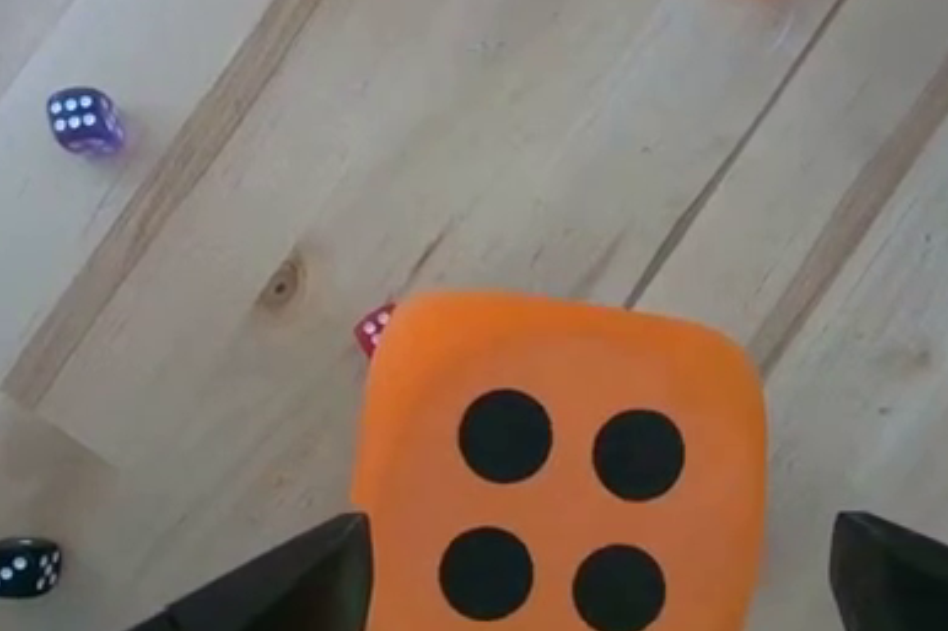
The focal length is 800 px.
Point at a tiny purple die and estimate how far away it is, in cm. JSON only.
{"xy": [82, 116], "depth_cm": 20.4}
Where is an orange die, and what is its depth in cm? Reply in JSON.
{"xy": [563, 477], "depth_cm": 14.6}
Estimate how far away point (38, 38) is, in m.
0.22
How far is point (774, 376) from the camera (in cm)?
23.0
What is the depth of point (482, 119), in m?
0.22
